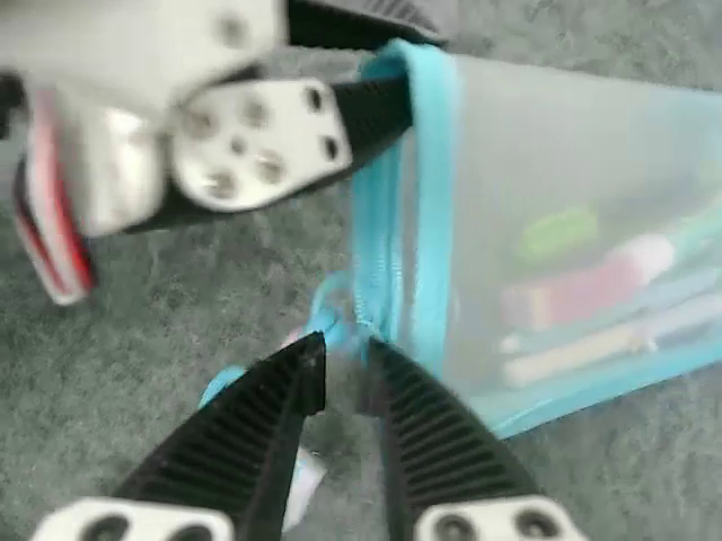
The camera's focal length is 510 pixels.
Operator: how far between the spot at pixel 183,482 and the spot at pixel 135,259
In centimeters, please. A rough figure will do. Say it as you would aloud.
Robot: fifteen centimetres
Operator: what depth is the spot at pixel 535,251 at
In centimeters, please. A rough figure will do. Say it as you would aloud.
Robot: twenty-two centimetres
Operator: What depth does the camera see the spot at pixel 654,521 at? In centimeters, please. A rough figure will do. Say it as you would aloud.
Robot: twenty-five centimetres
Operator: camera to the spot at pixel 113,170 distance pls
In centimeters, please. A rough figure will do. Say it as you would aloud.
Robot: seven centimetres
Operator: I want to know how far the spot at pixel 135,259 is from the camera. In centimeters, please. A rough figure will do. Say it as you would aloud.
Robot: twenty-one centimetres
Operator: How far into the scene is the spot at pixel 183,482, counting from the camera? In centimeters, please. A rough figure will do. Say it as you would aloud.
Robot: eight centimetres
